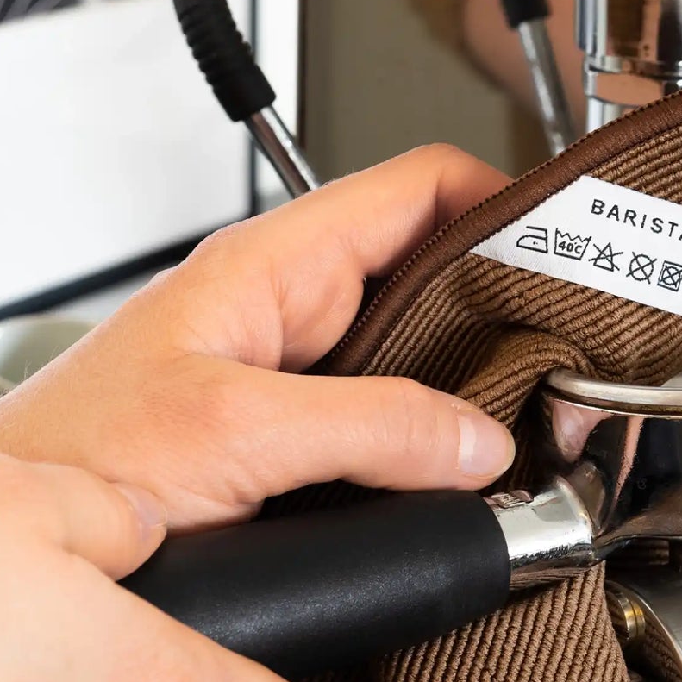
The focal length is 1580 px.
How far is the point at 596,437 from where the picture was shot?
0.84 feet

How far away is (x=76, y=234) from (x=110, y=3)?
136 mm

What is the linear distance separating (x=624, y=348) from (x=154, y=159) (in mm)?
720

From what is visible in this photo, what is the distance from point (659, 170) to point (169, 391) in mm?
91

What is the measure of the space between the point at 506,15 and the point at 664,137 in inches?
8.1

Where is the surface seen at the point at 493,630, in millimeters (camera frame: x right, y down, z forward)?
(25, 47, 256)

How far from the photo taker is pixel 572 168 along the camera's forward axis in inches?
10.2

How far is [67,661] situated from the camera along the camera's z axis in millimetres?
210

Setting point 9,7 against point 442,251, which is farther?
point 9,7

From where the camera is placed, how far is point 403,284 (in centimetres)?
27

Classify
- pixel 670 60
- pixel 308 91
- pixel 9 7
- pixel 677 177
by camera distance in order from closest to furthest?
pixel 677 177
pixel 670 60
pixel 308 91
pixel 9 7

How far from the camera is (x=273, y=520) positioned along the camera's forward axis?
9.8 inches

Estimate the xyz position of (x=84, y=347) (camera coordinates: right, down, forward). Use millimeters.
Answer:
(-46, 1, 289)

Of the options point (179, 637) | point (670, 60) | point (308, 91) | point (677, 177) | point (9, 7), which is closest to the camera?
point (179, 637)

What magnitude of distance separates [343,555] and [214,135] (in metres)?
0.79

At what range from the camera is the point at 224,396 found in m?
0.27

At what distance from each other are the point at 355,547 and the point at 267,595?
0.02m

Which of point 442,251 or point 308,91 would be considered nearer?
point 442,251

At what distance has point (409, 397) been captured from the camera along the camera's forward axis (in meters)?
0.26

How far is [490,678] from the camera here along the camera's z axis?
0.84ft

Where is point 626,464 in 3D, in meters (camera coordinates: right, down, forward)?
(0.05, 0.02, 0.25)

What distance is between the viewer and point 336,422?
0.26m

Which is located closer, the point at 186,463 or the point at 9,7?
the point at 186,463
